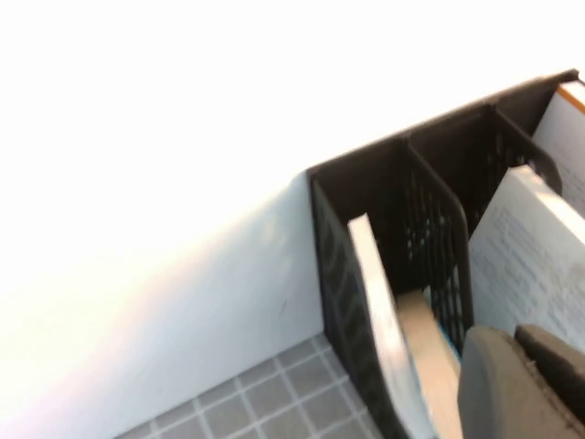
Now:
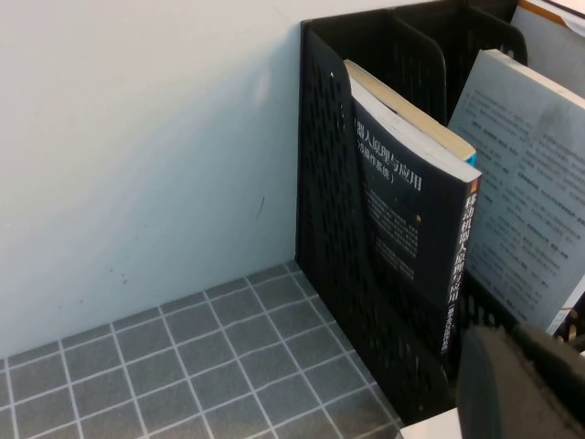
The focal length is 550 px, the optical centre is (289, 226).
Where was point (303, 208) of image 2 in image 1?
[326, 306]
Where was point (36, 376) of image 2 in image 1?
out of view
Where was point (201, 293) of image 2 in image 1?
[233, 379]
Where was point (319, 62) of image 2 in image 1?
[329, 221]
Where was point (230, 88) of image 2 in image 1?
[241, 238]
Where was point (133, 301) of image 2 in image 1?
[170, 400]
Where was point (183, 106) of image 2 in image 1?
[194, 265]
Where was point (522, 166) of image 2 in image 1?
[551, 306]
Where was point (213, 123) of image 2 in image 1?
[227, 267]
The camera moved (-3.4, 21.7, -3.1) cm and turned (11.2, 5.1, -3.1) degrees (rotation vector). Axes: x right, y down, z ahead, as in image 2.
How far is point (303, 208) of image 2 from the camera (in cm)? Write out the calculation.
In image 1: (326, 306)
Lens distortion: small
Corrected for the turn = (326, 306) rotated by (-11.2, -5.1, 3.1) degrees = (270, 421)
Disparity in y = 421 - 208 = 213 px
Pixels from centre = 421 - 226 = 195 px
Depth = (focal length * move down - pixels from centre * move ahead) / disparity = (550 * 21.7 - 195 * (-3.1)) / 213 = (11935 - (-604.5)) / 213 = 12539.5 / 213 = 58.9 cm
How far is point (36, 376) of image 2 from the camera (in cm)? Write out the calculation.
In image 1: out of view, so can't triangulate
Depth by eye ≈ 52.3 cm
